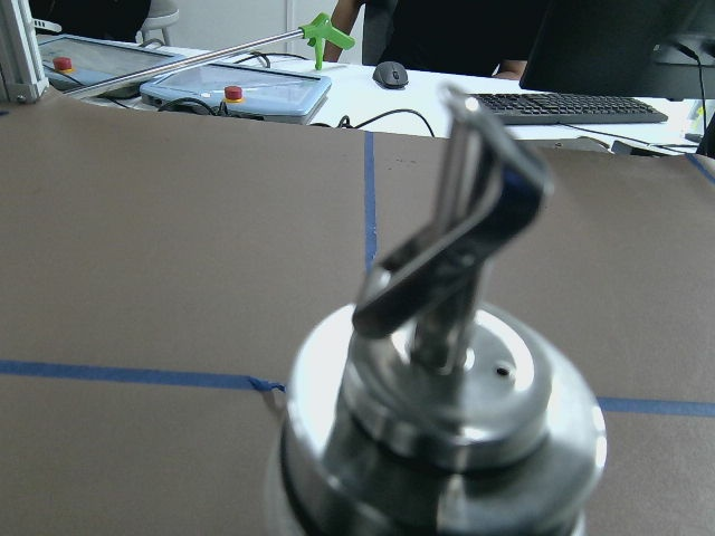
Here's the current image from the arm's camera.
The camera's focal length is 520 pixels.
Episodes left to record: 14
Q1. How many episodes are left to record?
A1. There are 14 episodes left to record.

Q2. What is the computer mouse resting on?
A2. The white desk

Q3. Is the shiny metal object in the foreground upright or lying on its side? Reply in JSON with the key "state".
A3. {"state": "upright"}

Q4. Which one is closer to the lens, pixel 623,337 or pixel 140,89, in this image? Tell me briefly.
A4. It looks like pixel 623,337 is nearer.

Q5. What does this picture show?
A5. A shiny metal object with a stem and a bent lever on top stands close to the camera over a brown surface marked with blue tape, with a white desk behind it.

Q6. i need the depth for pixel 17,364
Tell me briefly.
A6. 28.7 centimetres.

Q7. How far from the camera would you say the point at 447,414 is? Tell me briefly.
A7. It's about 14.3 centimetres away.

